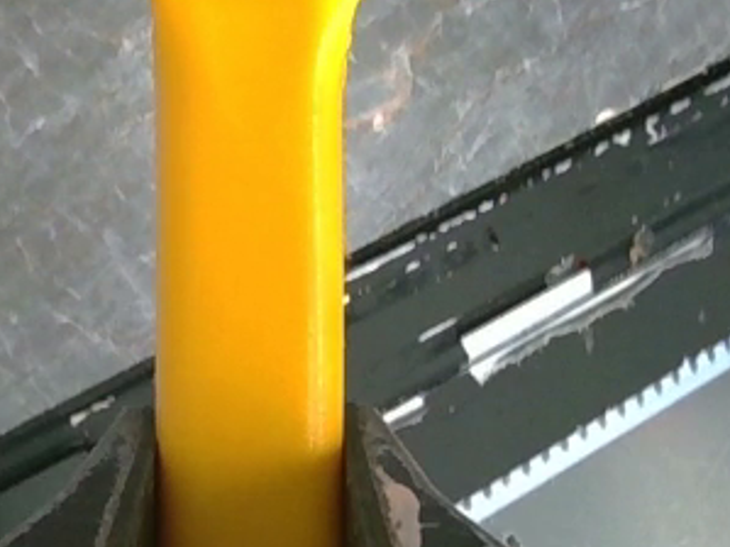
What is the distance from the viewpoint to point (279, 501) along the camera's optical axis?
120 millimetres

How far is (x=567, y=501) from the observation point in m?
0.487

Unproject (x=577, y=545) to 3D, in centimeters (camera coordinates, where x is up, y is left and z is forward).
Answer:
(-12.5, -9.6, 49.3)

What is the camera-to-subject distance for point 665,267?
1.623 ft

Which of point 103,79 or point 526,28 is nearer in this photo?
point 103,79

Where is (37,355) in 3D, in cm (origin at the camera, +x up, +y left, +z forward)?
(-3.0, 12.1, 38.0)

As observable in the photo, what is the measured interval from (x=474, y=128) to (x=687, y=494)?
0.687 ft

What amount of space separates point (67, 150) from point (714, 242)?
0.983ft

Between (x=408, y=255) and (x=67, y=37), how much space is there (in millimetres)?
162

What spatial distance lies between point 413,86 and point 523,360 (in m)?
0.129

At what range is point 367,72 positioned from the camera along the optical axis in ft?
1.389

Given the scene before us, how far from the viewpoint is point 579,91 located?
468 millimetres

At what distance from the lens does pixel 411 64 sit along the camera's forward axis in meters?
0.431

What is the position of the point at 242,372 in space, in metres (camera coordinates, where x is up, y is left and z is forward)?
(-0.011, 0.014, 0.120)

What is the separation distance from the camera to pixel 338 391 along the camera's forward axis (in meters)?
0.125

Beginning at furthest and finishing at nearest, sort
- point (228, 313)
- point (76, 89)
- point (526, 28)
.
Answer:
1. point (526, 28)
2. point (76, 89)
3. point (228, 313)

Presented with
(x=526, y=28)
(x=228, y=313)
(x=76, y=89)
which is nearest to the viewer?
(x=228, y=313)

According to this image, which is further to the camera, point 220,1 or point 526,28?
point 526,28

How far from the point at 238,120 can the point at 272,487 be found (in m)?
0.042

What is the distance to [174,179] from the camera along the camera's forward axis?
12.2 cm

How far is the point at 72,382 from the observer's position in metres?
0.386

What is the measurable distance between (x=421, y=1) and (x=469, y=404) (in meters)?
0.169

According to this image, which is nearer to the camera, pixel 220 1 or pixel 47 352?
pixel 220 1
